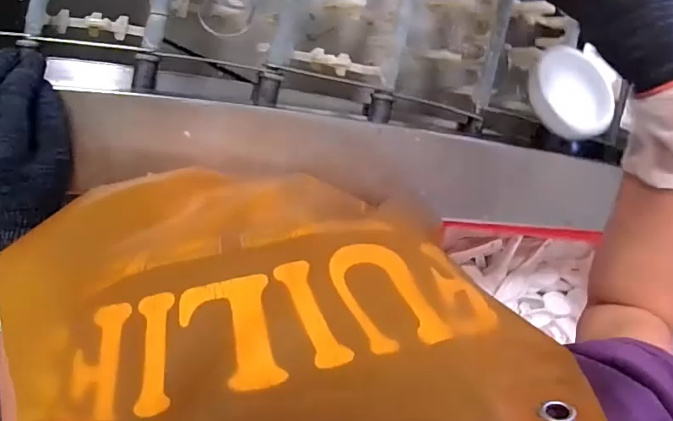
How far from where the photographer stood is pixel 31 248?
258 millimetres

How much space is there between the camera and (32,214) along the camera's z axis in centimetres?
31.2

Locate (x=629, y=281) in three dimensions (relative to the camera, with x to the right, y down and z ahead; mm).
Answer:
(218, 54, 343)

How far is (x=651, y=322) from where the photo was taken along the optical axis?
1.070 feet

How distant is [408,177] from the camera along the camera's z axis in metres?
0.46

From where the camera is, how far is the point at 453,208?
0.48 m

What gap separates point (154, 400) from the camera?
18.1 centimetres

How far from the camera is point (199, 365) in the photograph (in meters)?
0.19

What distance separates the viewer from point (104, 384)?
19.2cm

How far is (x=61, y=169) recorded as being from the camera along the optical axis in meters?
0.33
